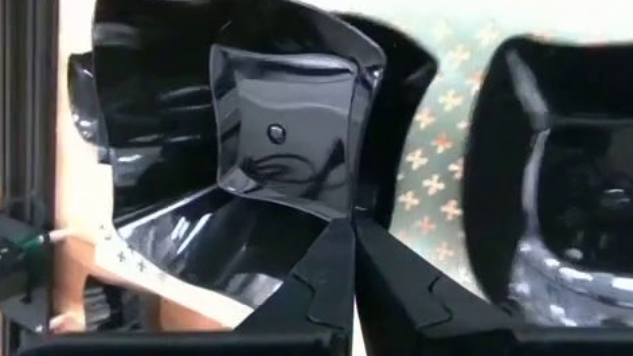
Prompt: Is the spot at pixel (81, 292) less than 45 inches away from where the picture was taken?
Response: yes

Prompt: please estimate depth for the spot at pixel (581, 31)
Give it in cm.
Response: 14

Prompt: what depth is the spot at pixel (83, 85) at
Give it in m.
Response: 0.41

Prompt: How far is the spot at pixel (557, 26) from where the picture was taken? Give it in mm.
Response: 138

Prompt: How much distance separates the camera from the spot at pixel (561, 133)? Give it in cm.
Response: 13

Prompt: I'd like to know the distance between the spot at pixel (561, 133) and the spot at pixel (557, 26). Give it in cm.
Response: 4

